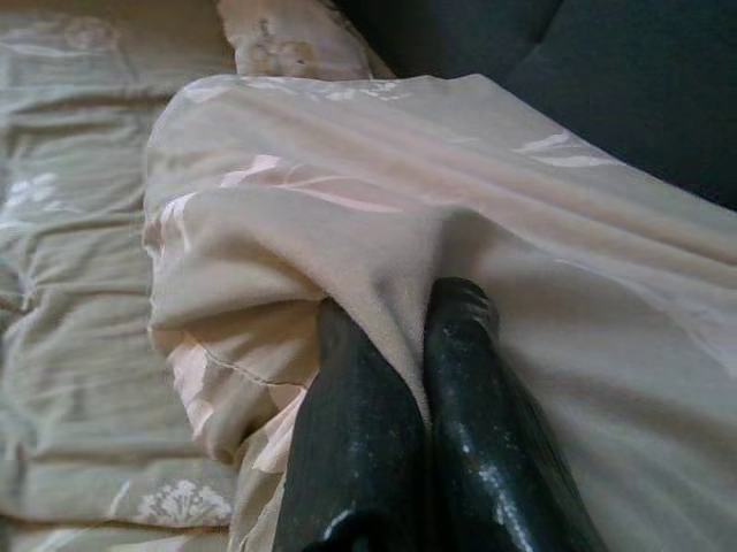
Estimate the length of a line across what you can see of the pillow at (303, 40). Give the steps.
Actual span ~ 19.3 cm
Opposite edges: (228, 40), (361, 40)
Span in the image = 361 - 228 = 133 px
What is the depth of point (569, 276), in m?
0.111
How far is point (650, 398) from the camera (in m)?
0.098
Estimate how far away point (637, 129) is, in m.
0.395
